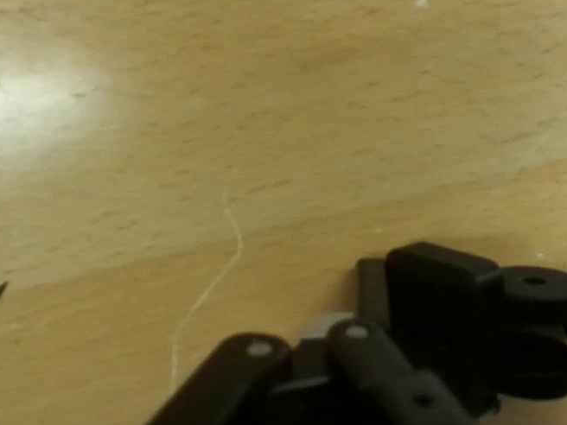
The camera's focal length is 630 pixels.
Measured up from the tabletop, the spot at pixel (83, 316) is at 0.0 centimeters.
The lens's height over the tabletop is 16.2 centimeters.
